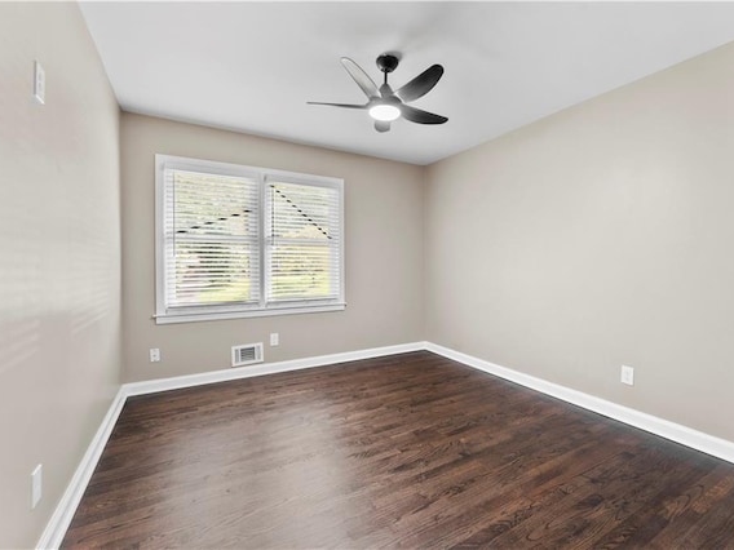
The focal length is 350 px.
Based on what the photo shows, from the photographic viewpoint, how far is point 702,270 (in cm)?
223

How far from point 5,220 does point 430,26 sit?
2.18m

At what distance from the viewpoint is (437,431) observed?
250cm

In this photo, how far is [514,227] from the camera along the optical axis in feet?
11.7

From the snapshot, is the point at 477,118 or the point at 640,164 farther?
the point at 477,118

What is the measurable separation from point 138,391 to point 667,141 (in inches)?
187

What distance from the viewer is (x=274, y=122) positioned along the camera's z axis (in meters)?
3.38

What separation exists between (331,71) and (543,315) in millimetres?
2784

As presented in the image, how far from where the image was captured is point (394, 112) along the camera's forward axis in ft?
7.94

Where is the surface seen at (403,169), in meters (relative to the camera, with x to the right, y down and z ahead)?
(0.50, -1.42, 4.69)

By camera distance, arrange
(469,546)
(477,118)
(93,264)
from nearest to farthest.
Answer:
(469,546), (93,264), (477,118)

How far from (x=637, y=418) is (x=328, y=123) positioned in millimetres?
3596

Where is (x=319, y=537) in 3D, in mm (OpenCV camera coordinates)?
(-208, 1170, 1562)

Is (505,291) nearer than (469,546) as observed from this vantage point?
No

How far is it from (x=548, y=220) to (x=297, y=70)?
98.2 inches

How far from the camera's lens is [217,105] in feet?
10.00

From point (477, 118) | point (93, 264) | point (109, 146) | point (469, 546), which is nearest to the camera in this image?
point (469, 546)

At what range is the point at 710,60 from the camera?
219cm

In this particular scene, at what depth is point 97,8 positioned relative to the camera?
1937mm

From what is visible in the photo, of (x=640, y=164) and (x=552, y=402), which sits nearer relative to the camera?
(x=640, y=164)

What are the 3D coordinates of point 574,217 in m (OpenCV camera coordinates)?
(1.82, -0.50, 3.01)

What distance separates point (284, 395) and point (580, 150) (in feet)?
11.1

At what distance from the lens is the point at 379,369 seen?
12.9 feet
